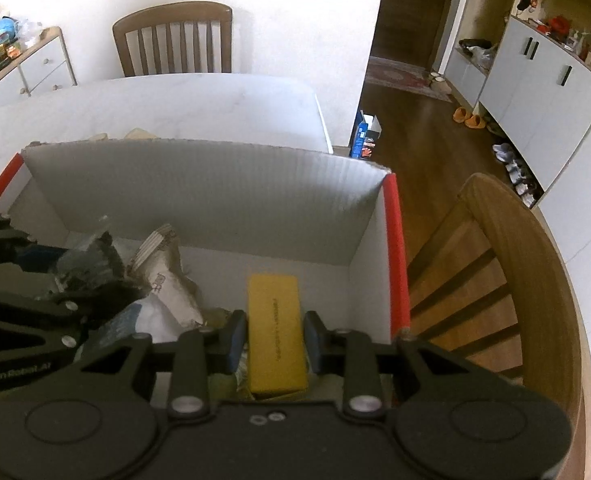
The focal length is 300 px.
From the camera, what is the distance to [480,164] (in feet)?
5.52

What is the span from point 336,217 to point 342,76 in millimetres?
1133

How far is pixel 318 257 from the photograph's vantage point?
0.787 ft

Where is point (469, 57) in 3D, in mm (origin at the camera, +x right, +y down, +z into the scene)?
(1472, -1520, 1862)

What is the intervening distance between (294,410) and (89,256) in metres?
0.16

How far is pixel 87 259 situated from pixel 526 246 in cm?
41.7

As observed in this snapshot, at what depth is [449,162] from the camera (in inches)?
64.54

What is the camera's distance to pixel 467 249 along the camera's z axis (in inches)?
47.14

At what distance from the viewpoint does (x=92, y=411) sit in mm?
43

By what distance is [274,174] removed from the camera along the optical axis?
0.581ft

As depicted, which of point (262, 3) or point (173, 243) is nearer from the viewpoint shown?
point (173, 243)

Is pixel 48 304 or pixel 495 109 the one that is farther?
pixel 495 109

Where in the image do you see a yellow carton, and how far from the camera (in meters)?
[274,327], 0.138 meters

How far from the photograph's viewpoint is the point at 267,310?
0.470ft

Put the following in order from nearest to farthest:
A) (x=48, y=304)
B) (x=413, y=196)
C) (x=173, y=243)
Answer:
(x=48, y=304) → (x=173, y=243) → (x=413, y=196)

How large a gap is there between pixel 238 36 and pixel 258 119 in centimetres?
86.3

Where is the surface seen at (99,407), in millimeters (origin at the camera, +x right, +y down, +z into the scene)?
(-40, 35, 45)

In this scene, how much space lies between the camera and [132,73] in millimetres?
923
